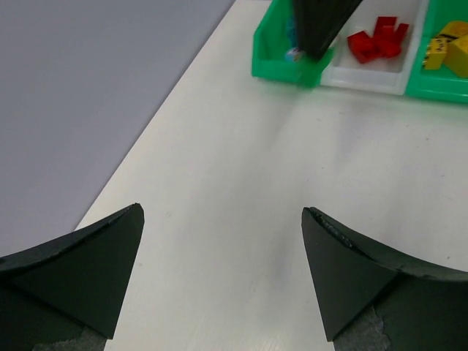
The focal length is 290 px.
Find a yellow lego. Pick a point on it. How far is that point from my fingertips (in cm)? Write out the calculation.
Where the fingertips would meet: pixel (221, 211), depth: about 14.9 cm
Yellow lego: pixel (436, 53), depth: about 41.5 cm
Forward = object depth - fingertip depth = 41.5 - 14.9 = 26.6 cm
Right of the fingertips: about 30.4 cm
Down from the fingertips: about -20.0 cm
Total distance = sqrt(forward^2 + right^2 + down^2) = sqrt(26.6^2 + 30.4^2 + (-20.0)^2) = 45.1 cm
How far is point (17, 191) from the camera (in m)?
0.38
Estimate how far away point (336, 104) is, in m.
0.46
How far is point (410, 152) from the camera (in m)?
0.39
